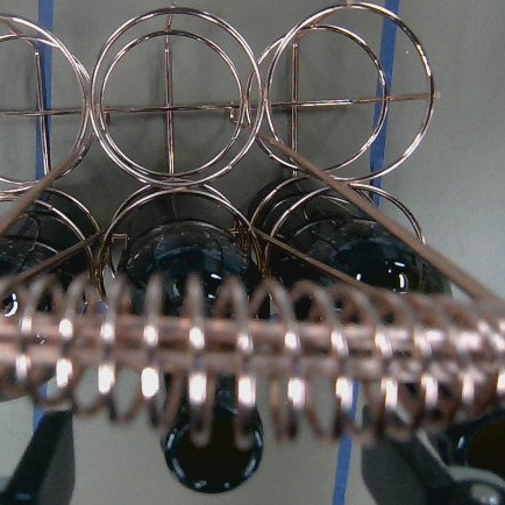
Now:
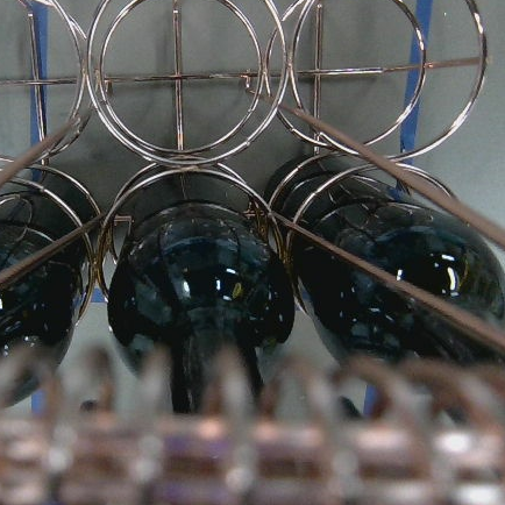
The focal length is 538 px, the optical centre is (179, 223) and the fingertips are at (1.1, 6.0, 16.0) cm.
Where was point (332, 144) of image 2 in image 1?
[305, 168]
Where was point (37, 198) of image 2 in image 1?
[43, 217]
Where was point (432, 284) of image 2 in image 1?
[384, 284]
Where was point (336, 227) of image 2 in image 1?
[308, 240]
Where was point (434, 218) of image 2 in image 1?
[390, 231]
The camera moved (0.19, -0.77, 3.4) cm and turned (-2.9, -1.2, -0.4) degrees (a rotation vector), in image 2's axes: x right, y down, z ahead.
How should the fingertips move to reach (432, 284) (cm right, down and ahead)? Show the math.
In image 1: (384, 284)
Lens distortion: small
With the camera's turn undone = (384, 284) rotated by (2.9, 1.2, 0.4) degrees = (396, 258)
Shift in x = 396 - 432 = -36 px
Pixels from centre = 396 - 179 = 217 px
Depth = (focal length * move right - pixels from centre * move ahead) / shift = (538 * 0.19 - 217 * 3.4) / (-36) = (102.22 - 737.8) / (-36) = -635.58 / (-36) = 17.7 cm
Right of the camera = (x - centre x) * depth / focal length = (432 - 179) * 17.7 / 538 = 8.3 cm
Down from the camera = (y - centre y) * depth / focal length = (284 - 223) * 17.7 / 538 = 2.0 cm
Offset = (right, down, depth) - fingertips = (8.3, 2.0, 17.7) - (1.1, 6.0, 16.0) = (7.2, -4.0, 1.7) cm
Would closing now pinch that exact spot? no
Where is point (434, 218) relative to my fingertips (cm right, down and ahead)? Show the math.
In image 1: (390, 231)
Lens distortion: small
With the camera's turn undone = (390, 231) rotated by (2.9, 1.2, 0.4) degrees = (403, 205)
Shift in x = 403 - 434 = -31 px
Pixels from centre = 403 - 179 = 224 px
Depth = (focal length * move right - pixels from centre * move ahead) / shift = (538 * 0.19 - 224 * 3.4) / (-31) = (102.22 - 761.6) / (-31) = -659.38 / (-31) = 21.3 cm
Right of the camera = (x - centre x) * depth / focal length = (434 - 179) * 21.3 / 538 = 10.1 cm
Down from the camera = (y - centre y) * depth / focal length = (218 - 223) * 21.3 / 538 = -0.2 cm
Offset = (right, down, depth) - fingertips = (10.1, -0.2, 21.3) - (1.1, 6.0, 16.0) = (9.0, -6.2, 5.3) cm
Would closing now pinch that exact spot? no
